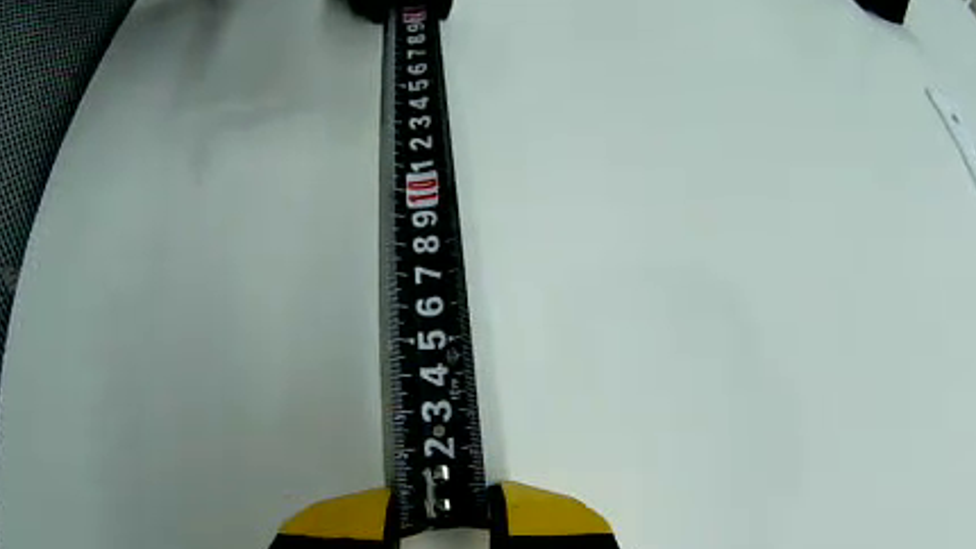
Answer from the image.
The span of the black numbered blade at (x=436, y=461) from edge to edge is 2.2cm.
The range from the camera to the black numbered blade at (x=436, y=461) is 10.7cm.
